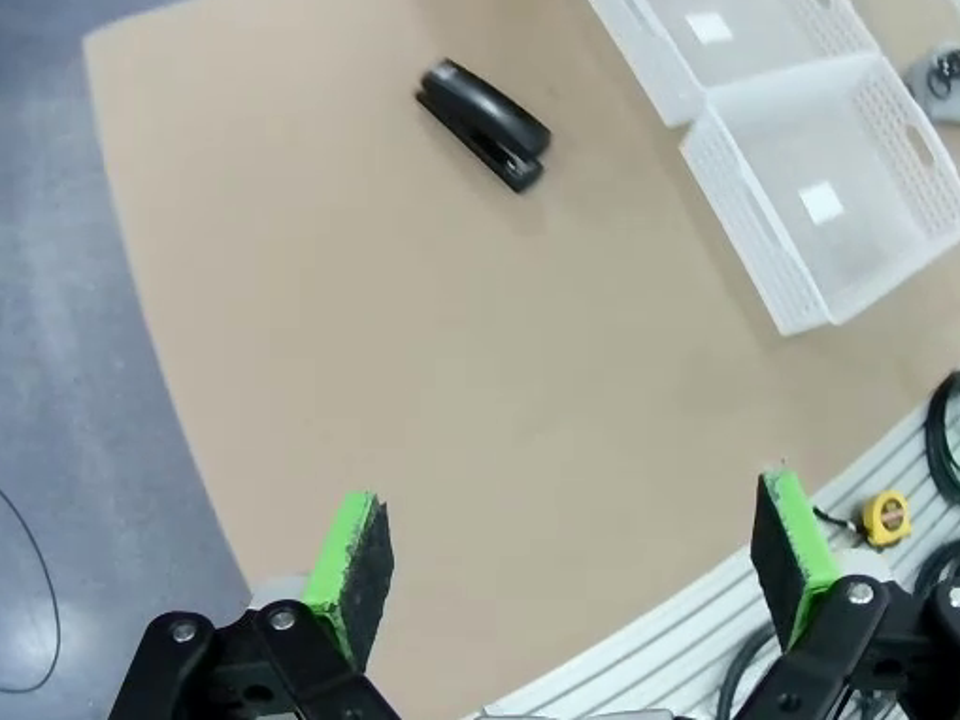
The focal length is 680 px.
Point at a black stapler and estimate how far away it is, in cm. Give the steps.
Pixel: (483, 127)
Edge pixels: (431, 68), (542, 170)
Apparent span = sqrt((542 - 431)^2 + (170 - 68)^2) = 151 px
Actual span: about 11.9 cm
Depth = focal length * actual span / apparent span = 680 * 11.9 / 151 = 53.6 cm
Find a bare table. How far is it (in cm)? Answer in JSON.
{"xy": [397, 362], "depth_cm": 46.5}
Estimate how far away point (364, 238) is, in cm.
48.6
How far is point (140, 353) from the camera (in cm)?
123.4
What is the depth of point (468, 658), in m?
0.414
